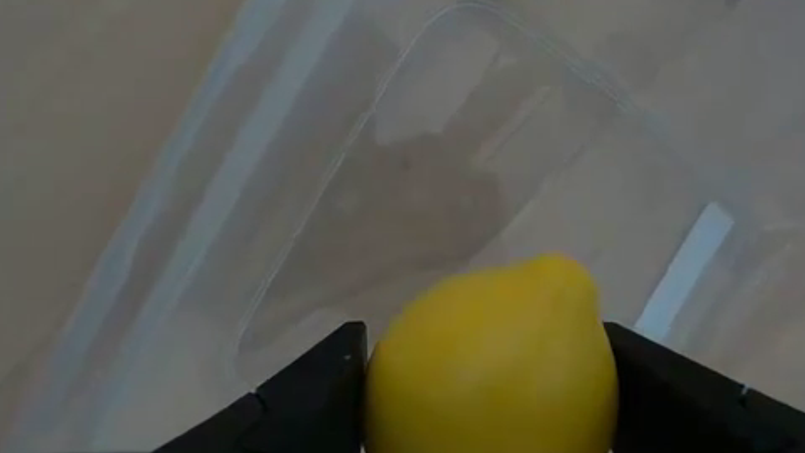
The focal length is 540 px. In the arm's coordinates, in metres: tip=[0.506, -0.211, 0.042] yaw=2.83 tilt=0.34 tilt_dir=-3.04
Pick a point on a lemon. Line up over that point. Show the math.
Lemon: at (490, 396)
Spot straight below the gripper: (483, 353)
Offset right in the picture ≈ -0.009 m
Offset up in the picture ≈ 0.004 m
Picture right, in the arm's axes = (cos(yaw), sin(yaw)) = (cos(2.83), sin(2.83)) = (-0.952, 0.307)
Picture up, in the arm's axes = (-sin(yaw), cos(yaw)) = (-0.307, -0.952)
Move = offset right × picture right + offset up × picture up = -0.009 × (-0.952, 0.307) + 0.004 × (-0.307, -0.952) = (0.007, -0.007) m
Target = tip + move = (0.506, -0.211) + (0.007, -0.007) = (0.513, -0.218) m
Length of the move = √(0.007² + (-0.007)²) = 0.010 m
Lined up already (within 0.02 m)? 0.010 < 0.02, so yes
